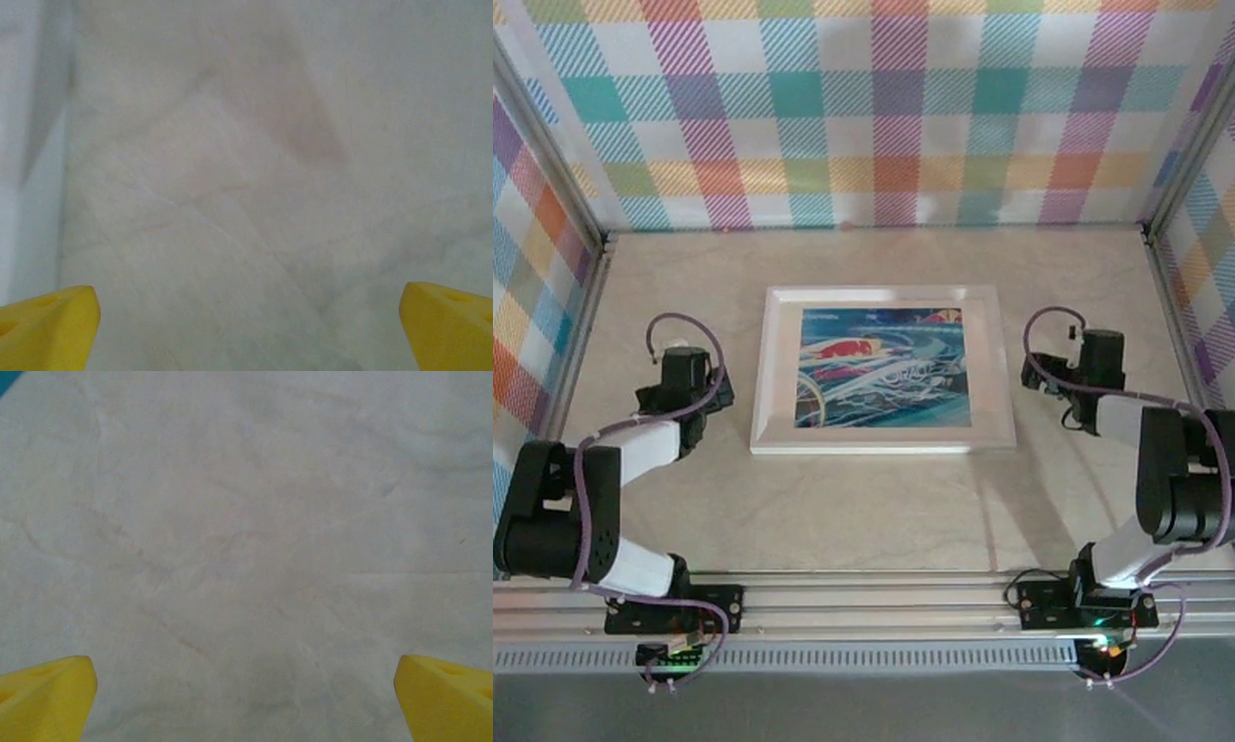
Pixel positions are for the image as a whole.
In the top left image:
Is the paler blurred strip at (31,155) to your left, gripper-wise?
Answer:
yes
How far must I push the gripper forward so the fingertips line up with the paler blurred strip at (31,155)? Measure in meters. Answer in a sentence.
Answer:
In the gripper's forward direction, the gap from the tips to the paler blurred strip at (31,155) measures 0.088 meters.
